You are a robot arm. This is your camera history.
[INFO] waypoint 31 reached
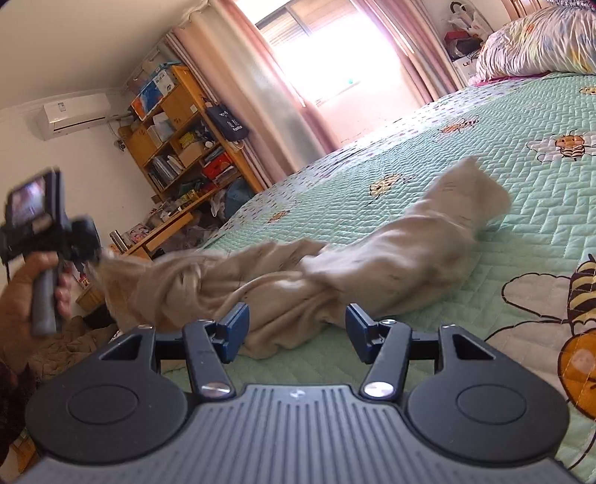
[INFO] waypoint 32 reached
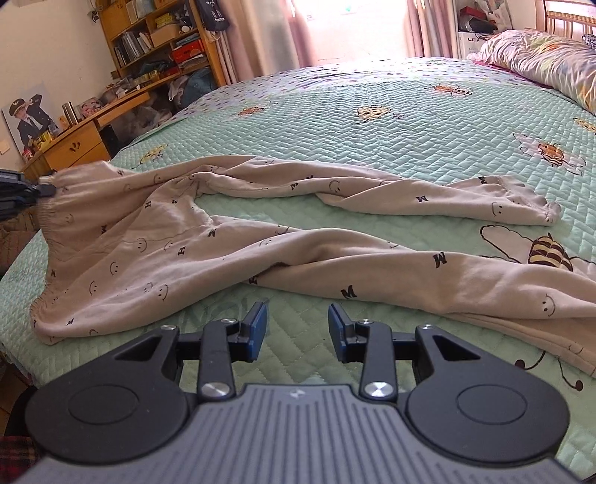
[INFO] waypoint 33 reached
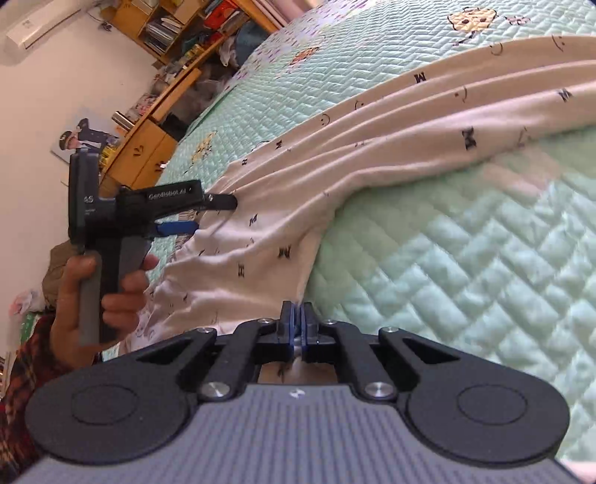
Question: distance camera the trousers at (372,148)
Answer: approx. 0.19 m

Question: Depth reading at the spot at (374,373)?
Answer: approx. 0.06 m

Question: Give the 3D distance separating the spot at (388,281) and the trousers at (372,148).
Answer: approx. 0.10 m

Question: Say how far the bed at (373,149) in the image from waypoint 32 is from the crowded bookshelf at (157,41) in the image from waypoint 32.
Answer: approx. 2.46 m

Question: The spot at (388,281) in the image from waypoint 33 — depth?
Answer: approx. 0.14 m

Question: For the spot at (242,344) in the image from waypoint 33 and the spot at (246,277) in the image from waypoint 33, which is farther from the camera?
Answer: the spot at (246,277) in the image from waypoint 33

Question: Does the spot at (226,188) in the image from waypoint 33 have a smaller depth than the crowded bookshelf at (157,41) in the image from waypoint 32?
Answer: yes

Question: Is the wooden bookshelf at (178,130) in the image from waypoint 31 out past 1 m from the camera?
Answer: yes

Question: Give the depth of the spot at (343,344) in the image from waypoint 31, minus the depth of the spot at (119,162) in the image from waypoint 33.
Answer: -1.00 m

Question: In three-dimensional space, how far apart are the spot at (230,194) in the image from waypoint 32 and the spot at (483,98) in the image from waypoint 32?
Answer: approx. 0.67 m

